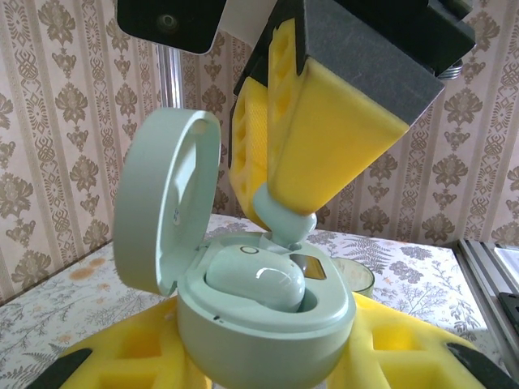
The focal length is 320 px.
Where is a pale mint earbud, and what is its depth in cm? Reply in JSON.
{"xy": [280, 221], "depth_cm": 9.3}
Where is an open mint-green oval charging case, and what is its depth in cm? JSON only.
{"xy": [268, 318], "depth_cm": 5.4}
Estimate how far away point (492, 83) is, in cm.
60.9
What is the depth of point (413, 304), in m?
0.50
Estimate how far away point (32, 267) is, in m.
0.54
